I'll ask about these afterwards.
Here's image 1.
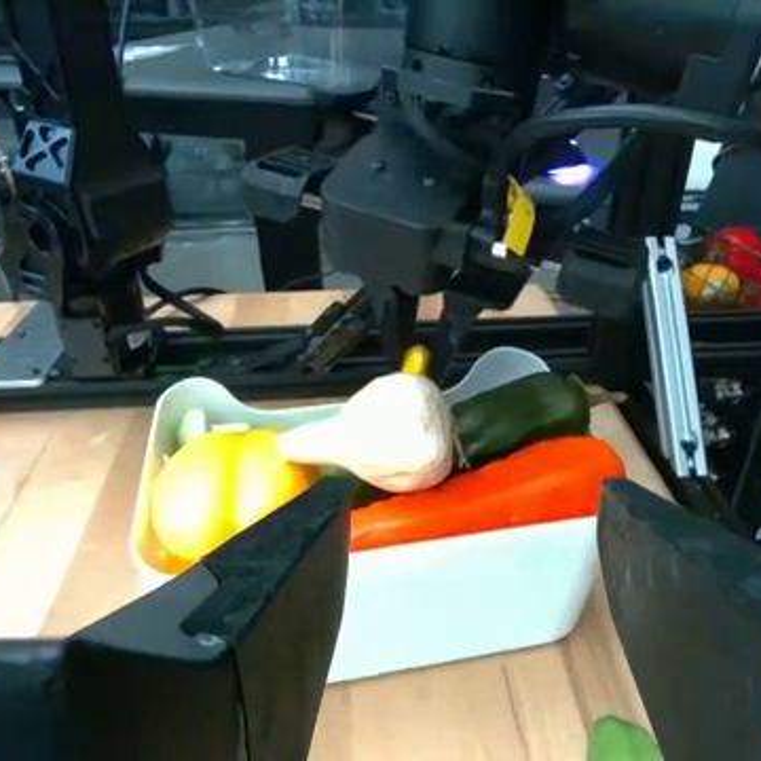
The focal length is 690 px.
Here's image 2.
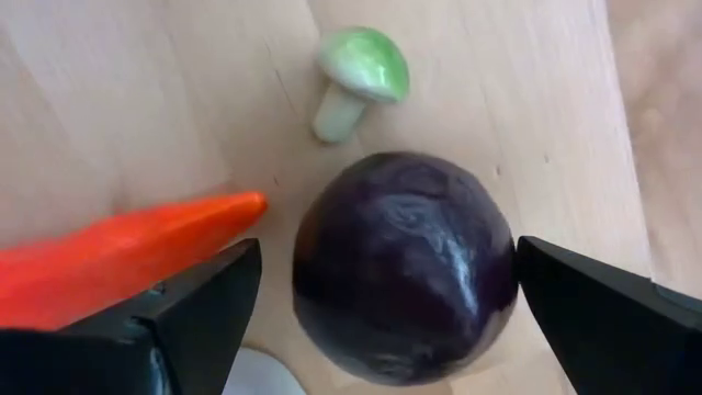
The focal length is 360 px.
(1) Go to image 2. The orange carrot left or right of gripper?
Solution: Left
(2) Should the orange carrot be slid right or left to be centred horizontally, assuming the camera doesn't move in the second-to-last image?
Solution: Left
